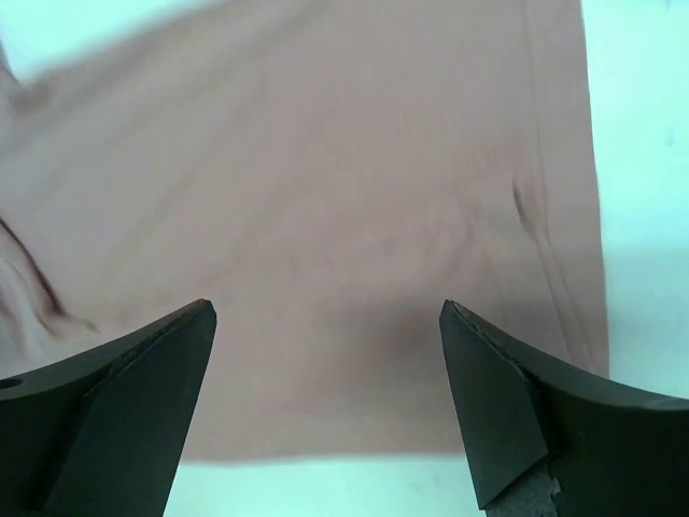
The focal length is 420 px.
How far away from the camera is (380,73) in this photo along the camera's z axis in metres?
0.245

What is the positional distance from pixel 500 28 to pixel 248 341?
250 mm

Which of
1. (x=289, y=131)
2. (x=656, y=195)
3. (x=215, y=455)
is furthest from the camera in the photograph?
(x=215, y=455)

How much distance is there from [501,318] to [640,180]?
0.100m

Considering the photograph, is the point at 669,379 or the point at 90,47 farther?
the point at 90,47

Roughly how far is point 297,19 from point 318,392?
0.241 m

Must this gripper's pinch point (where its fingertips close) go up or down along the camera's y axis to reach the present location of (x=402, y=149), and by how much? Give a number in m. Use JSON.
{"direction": "up", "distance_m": 0.085}

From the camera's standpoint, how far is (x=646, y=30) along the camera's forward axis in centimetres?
20.1

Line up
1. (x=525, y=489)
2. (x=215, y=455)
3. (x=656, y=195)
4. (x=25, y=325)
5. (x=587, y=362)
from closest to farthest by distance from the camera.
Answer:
(x=525, y=489), (x=656, y=195), (x=587, y=362), (x=215, y=455), (x=25, y=325)

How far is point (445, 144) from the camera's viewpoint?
0.240 meters

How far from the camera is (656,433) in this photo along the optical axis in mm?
48

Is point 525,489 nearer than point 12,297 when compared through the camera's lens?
Yes

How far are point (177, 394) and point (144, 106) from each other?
25.5 cm

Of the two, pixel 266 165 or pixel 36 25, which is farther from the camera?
pixel 36 25

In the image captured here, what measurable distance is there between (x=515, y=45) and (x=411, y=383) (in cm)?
20.2

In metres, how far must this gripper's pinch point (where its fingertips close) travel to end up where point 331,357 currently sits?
0.141

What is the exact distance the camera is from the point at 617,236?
0.218 meters

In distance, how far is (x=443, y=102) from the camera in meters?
0.236

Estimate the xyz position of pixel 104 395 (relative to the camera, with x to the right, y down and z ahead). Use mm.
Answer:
(-47, 26, 82)

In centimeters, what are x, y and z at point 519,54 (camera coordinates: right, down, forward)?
(9.2, -11.1, 22.0)

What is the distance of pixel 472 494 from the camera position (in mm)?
265

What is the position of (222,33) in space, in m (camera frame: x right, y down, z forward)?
(-0.080, -0.151, 0.274)

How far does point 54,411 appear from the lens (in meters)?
0.068

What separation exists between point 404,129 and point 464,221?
6.4 cm

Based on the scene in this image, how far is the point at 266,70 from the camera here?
0.268 m

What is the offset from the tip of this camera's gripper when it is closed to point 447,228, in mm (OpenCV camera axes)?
(66, -38, 96)

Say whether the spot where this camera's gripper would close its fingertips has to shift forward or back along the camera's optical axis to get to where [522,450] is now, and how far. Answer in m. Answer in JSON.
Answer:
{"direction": "back", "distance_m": 0.066}
